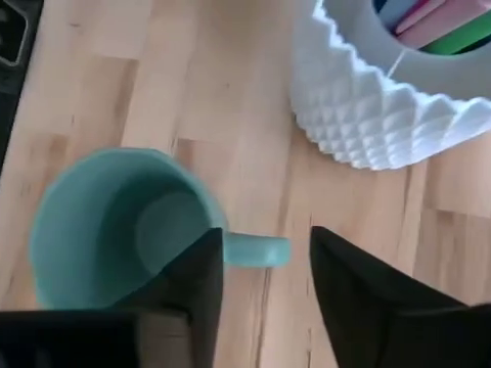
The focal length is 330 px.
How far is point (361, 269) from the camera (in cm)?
7.5
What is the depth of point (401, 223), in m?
0.22
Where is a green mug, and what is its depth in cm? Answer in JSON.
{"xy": [128, 209], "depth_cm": 21.5}
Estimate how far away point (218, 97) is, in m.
0.25
